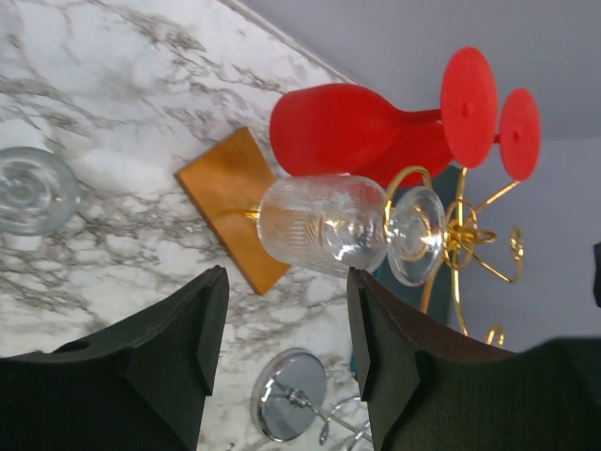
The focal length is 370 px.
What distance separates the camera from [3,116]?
34.8 centimetres

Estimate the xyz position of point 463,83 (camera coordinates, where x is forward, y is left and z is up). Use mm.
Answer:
(228, -100, 92)

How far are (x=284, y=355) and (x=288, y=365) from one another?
0.016m

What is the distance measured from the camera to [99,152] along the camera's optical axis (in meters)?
0.404

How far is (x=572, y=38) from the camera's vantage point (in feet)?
1.588

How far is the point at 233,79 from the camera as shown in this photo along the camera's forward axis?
1.668 ft

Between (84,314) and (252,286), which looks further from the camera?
(252,286)

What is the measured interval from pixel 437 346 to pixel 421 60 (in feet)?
2.017

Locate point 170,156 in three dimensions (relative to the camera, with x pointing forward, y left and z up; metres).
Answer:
(0.457, 0.166, 0.092)

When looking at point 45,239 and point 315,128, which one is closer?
point 315,128

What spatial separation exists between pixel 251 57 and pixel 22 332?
1.435ft

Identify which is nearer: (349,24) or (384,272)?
(349,24)

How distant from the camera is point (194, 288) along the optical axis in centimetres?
11.7

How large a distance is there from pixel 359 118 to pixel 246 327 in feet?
1.228

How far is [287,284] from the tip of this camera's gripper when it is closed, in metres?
0.453

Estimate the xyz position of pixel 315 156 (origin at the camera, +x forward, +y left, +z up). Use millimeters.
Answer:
(307, -9, 61)

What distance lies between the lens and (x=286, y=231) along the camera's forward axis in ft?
0.805

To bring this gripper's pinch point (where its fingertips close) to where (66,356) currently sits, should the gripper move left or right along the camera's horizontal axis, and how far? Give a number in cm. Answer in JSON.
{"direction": "left", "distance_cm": 3.4}

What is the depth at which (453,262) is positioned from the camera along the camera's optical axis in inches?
11.62

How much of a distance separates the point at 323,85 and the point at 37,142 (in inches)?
11.54

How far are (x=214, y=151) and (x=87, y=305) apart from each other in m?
0.234

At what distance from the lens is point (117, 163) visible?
418 mm

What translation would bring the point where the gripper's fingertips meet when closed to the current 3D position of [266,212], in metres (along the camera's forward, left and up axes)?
(0.113, 0.020, 0.031)

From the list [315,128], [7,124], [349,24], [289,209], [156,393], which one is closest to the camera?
[156,393]

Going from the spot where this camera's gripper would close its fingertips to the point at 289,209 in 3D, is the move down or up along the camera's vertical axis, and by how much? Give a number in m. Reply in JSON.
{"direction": "up", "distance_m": 0.033}

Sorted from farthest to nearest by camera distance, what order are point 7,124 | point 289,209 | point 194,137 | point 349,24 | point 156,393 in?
point 349,24 → point 194,137 → point 7,124 → point 289,209 → point 156,393

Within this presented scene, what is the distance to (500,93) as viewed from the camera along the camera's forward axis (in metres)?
0.642
